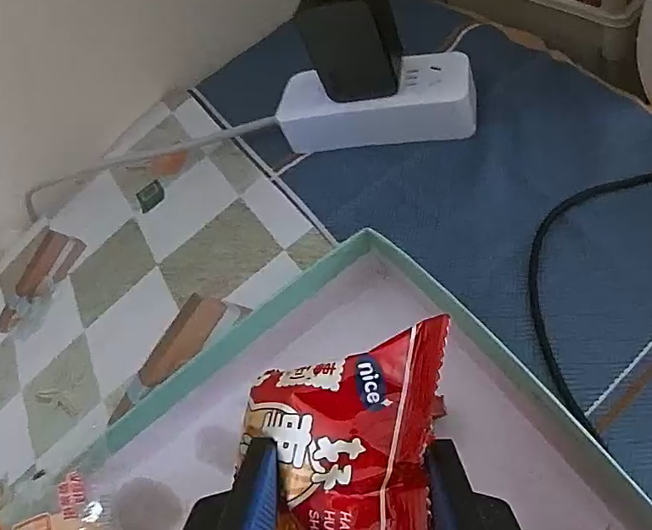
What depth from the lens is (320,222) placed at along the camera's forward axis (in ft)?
0.919

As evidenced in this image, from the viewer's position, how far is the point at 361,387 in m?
0.119

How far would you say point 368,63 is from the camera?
0.258 m

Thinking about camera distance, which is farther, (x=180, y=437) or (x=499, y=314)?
(x=180, y=437)

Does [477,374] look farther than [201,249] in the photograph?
No

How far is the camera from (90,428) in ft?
0.852

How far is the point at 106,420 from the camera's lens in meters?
0.258

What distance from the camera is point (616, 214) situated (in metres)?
0.219

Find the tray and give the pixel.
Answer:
(504, 345)

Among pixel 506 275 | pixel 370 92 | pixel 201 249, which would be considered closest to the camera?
pixel 506 275

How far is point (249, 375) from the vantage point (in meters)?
0.239

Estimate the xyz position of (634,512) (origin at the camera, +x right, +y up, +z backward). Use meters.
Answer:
(0.102, -0.079, -0.135)

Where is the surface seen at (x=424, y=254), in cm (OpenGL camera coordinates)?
(4.7, 0.5, -24.5)

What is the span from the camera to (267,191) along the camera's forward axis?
0.307 meters

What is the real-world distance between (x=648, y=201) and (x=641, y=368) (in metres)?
0.087

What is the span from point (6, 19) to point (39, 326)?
23.4 centimetres

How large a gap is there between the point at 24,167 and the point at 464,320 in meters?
0.373

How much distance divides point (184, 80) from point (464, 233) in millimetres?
295
